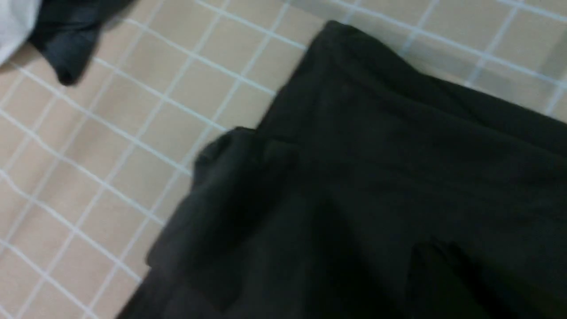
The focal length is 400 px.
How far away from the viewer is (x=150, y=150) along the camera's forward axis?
30.8cm

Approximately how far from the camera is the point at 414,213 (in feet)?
0.80

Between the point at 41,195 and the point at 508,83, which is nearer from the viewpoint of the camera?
the point at 508,83

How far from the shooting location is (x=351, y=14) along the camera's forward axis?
29.1cm

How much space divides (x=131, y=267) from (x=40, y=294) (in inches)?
3.08

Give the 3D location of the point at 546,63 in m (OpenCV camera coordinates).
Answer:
(0.156, -0.064, 0.248)

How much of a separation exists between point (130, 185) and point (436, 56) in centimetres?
23.8

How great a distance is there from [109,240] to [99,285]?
32 millimetres

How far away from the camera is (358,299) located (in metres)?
0.24

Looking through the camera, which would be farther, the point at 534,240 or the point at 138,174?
the point at 138,174

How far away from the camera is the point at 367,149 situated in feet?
0.86

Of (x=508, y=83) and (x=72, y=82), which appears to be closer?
(x=508, y=83)

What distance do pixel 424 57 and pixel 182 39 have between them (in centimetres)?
18.8

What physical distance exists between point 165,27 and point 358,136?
0.19 meters

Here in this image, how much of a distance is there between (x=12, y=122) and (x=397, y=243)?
0.34 metres

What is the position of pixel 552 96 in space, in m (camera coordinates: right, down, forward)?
(0.157, -0.042, 0.242)

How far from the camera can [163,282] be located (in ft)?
0.91

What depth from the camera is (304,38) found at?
0.30 meters

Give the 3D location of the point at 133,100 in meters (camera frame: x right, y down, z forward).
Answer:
(-0.127, -0.053, 0.324)

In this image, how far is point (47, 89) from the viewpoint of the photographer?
13.79 inches

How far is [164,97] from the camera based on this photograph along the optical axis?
317 millimetres
